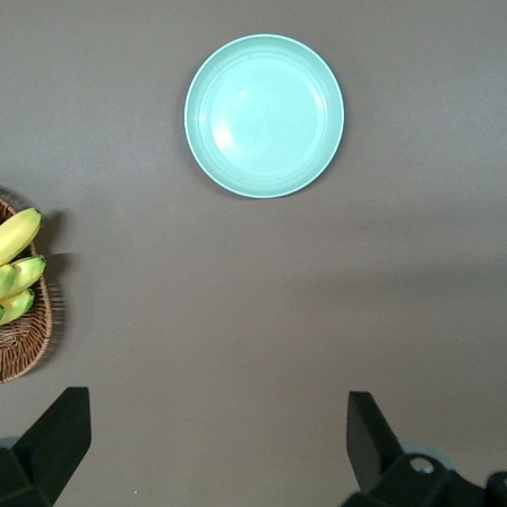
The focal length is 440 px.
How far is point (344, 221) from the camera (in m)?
0.590
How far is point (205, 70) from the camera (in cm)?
54.3
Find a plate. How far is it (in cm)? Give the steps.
Pixel: (264, 103)
Edge pixels: (264, 34), (264, 197)
Span in the image = 197 - 34 = 163 px
Actual span ~ 19.9 cm
Depth = focal length * actual span / span in the image = 440 * 19.9 / 163 = 53.7 cm
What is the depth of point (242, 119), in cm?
56.8
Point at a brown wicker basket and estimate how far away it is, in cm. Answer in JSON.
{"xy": [0, 355], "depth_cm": 61.8}
